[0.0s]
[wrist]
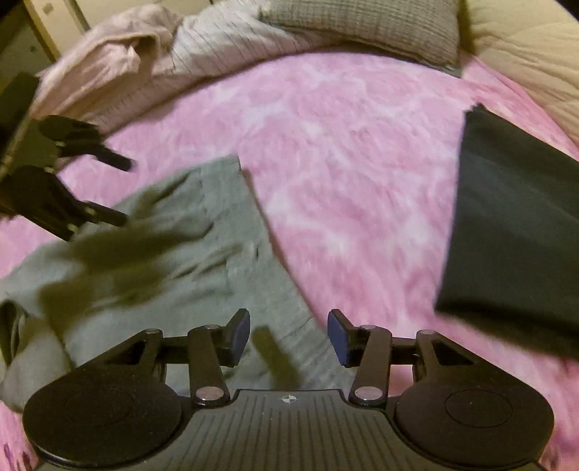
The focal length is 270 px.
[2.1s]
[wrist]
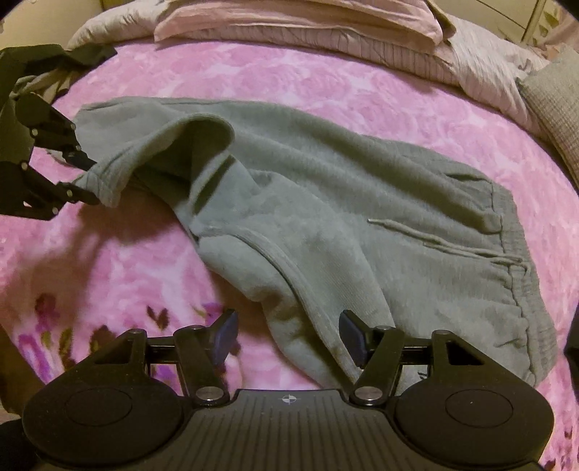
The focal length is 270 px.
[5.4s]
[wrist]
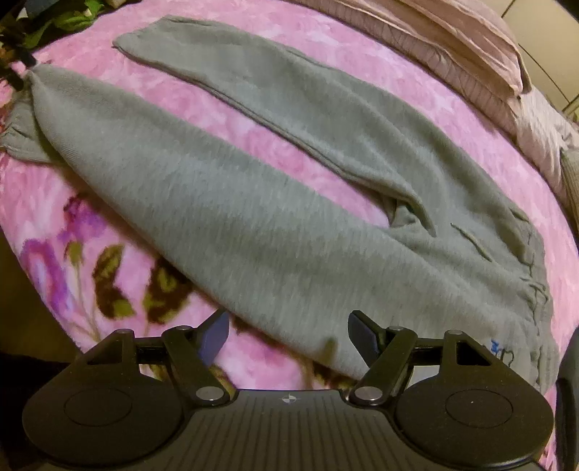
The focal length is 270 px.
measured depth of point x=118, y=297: 7.2 inches
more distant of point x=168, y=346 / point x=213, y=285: point x=213, y=285
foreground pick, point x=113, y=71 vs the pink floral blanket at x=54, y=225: the pink floral blanket at x=54, y=225
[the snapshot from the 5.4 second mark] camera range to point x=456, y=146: 12.2 inches
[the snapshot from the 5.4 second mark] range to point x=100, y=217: 7.9 inches
